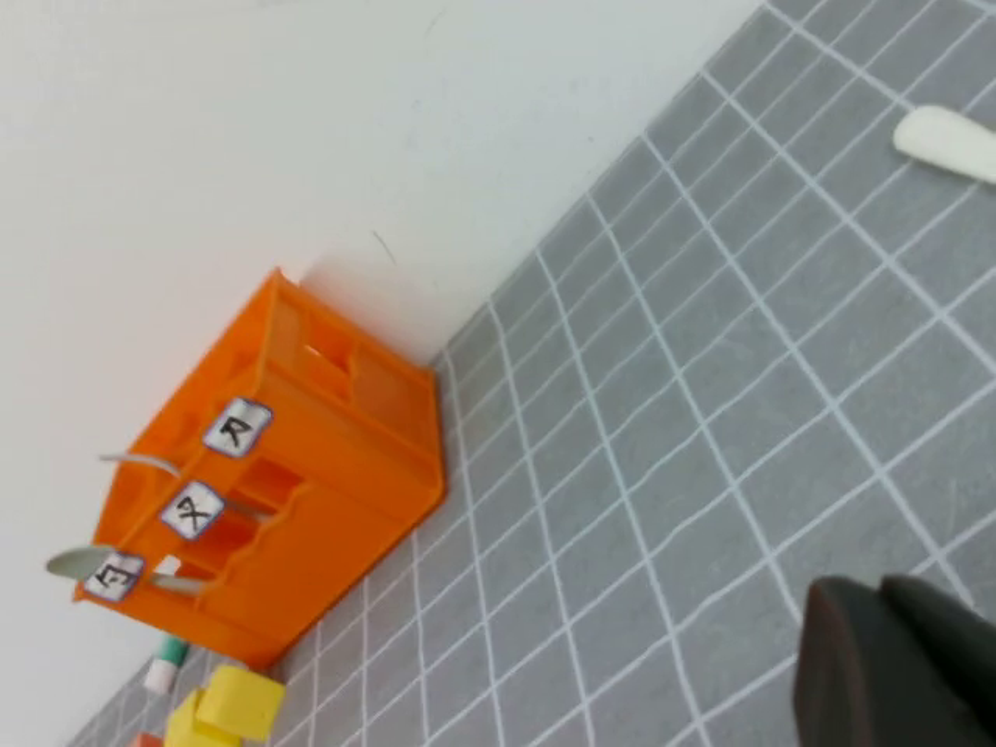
Input: Determine the physical width of the holder.
Output: Around 21.7 centimetres.
Input: How much distance separates the camera from the holder?
Output: Around 52.1 centimetres.
